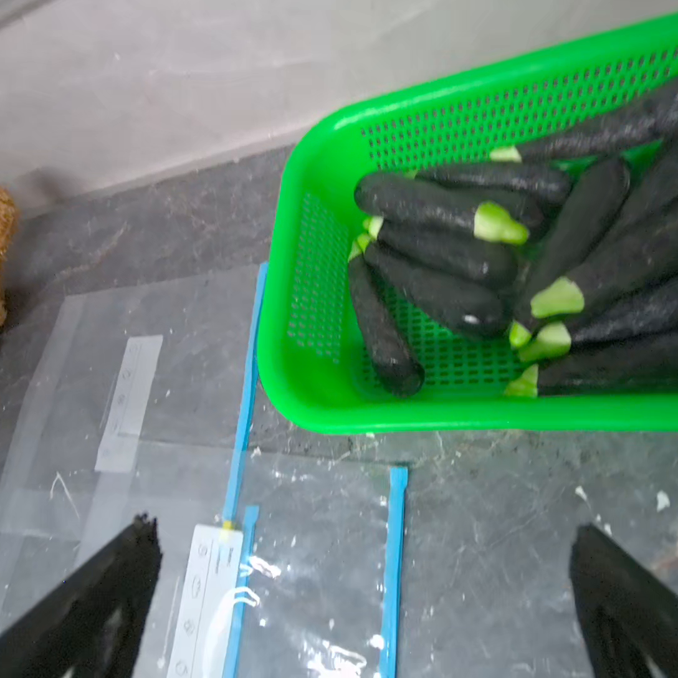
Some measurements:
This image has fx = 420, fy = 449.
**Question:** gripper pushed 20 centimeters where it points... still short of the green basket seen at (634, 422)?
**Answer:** No.

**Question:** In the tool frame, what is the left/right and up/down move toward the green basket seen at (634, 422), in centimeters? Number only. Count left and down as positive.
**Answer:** -13.4, 5.8

